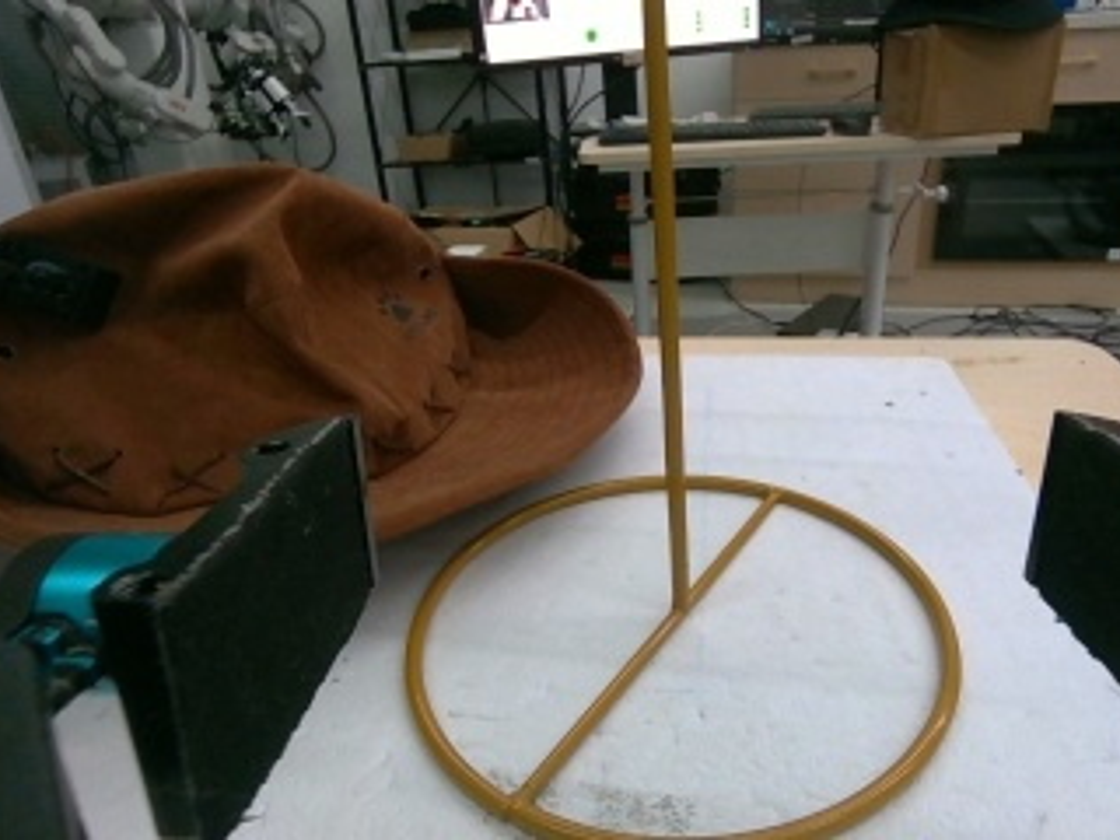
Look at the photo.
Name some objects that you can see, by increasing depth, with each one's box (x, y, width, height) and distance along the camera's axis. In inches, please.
- cardboard box: [882, 21, 182, 115], 51.2 in
- black keyboard: [598, 119, 232, 28], 59.7 in
- white standing desk: [578, 133, 440, 203], 75.2 in
- wooden drawer cabinet: [732, 46, 143, 66], 91.6 in
- cardboard box: [413, 206, 168, 53], 103.7 in
- cardboard box: [406, 28, 66, 24], 118.3 in
- cardboard box: [399, 133, 63, 31], 118.6 in
- black metal shelf: [346, 0, 221, 206], 124.8 in

